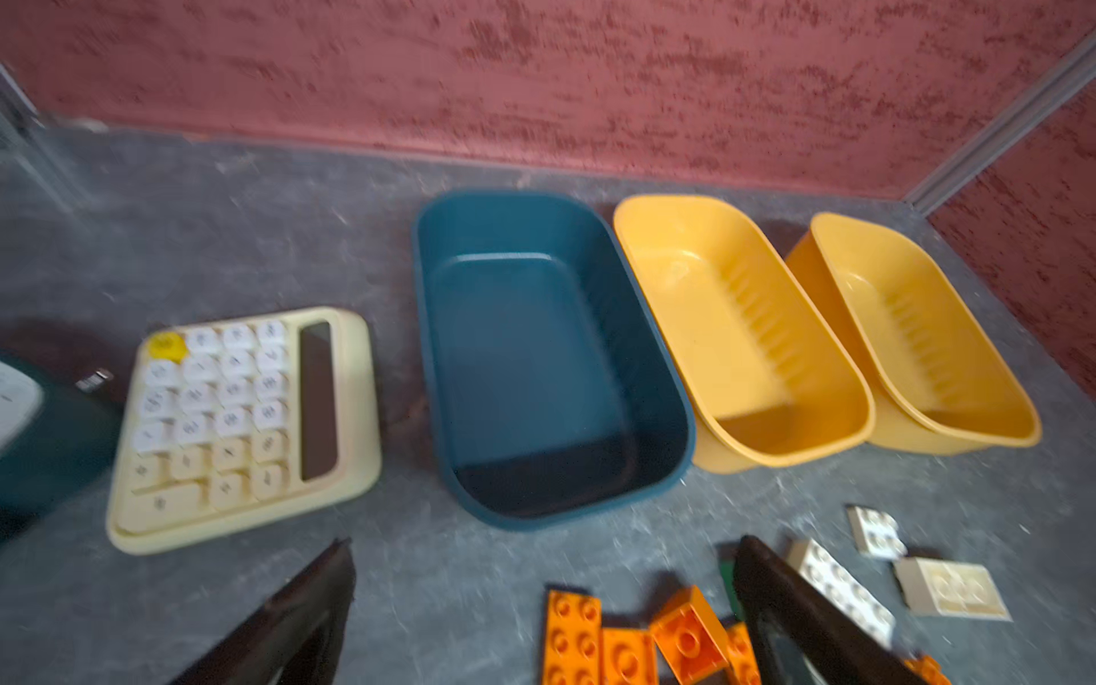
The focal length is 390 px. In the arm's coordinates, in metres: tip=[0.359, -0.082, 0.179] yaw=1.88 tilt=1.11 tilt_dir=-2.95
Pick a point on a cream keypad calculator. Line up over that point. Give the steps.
Cream keypad calculator: pixel (249, 443)
Going straight down, the gripper lands at: (480, 603)
Offset right in the picture: about -0.141 m
Offset up in the picture: about 0.069 m
Picture right, in the arm's axes = (cos(yaw), sin(yaw)) = (cos(1.88), sin(1.88)) = (-0.304, 0.953)
Picture up, in the arm's axes = (-sin(yaw), cos(yaw)) = (-0.953, -0.304)
Move = offset right * picture right + offset up * picture up = -0.141 * (-0.304, 0.953) + 0.069 * (-0.953, -0.304) = (-0.023, -0.155) m
New position = tip + move = (0.359, -0.082) + (-0.023, -0.155) = (0.336, -0.237) m
Length of the move = sqrt((-0.023)^2 + (-0.155)^2) = 0.157 m
Lined up to begin with (within 0.02 m)? 0.157 >= 0.02, so no
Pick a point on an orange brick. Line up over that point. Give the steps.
Orange brick: pixel (572, 629)
Going straight down, the gripper lands at: (480, 603)
Offset right in the picture: about 0.055 m
Offset up in the picture: about -0.012 m
Picture right, in the arm's axes = (cos(yaw), sin(yaw)) = (cos(1.88), sin(1.88)) = (-0.304, 0.953)
Picture up, in the arm's axes = (-sin(yaw), cos(yaw)) = (-0.953, -0.304)
Move = offset right * picture right + offset up * picture up = 0.055 * (-0.304, 0.953) + (-0.012) * (-0.953, -0.304) = (-0.005, 0.056) m
New position = tip + move = (0.359, -0.082) + (-0.005, 0.056) = (0.354, -0.026) m
Length of the move = sqrt((-0.005)^2 + 0.056^2) = 0.056 m
Lined up to begin with (within 0.02 m)? 0.056 >= 0.02, so no
